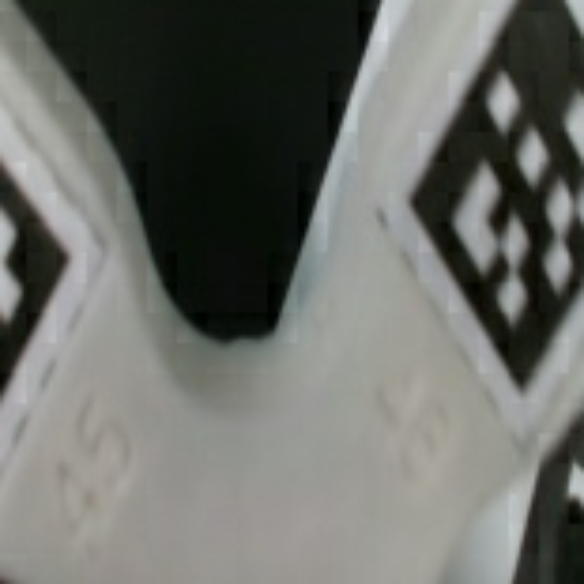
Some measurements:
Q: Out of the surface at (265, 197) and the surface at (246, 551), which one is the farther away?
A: The surface at (265, 197).
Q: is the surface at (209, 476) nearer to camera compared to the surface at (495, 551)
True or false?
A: True.
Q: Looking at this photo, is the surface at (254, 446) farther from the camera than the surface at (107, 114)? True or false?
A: False.
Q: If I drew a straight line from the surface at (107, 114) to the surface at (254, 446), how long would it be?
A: 3.0 inches.
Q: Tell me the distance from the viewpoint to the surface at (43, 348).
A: 2.3 inches.
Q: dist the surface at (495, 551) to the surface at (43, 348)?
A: 3.5 inches.
